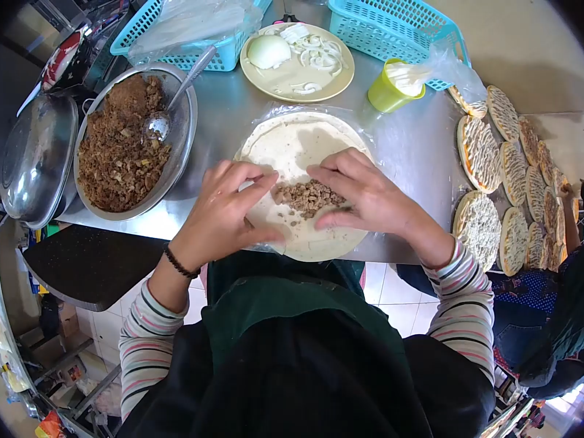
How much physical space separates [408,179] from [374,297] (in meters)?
0.896

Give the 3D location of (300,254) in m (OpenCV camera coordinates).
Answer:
(0.011, 0.047, 0.291)

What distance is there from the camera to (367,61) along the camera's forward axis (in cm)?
34.7

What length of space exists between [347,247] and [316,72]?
29.5cm

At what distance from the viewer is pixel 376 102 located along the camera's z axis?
1.107 ft

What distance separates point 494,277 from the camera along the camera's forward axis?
0.474m

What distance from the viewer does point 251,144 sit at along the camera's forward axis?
0.273m

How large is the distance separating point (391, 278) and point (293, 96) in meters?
1.071

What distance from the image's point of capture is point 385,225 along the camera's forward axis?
250mm

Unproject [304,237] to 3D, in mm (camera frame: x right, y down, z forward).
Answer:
(15, 24, 283)

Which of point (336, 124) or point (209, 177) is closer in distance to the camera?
point (209, 177)

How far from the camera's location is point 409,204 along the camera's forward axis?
247mm

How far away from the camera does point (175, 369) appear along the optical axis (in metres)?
0.166

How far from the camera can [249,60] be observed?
0.305m

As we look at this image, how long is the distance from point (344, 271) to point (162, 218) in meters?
0.370

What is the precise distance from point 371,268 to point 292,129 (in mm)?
1006

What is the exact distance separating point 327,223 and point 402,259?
0.235 meters

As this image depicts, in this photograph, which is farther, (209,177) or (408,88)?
(408,88)

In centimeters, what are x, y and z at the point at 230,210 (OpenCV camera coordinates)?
(-6.1, -0.9, 21.7)

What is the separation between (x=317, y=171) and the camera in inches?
10.10

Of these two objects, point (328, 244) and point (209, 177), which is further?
point (328, 244)
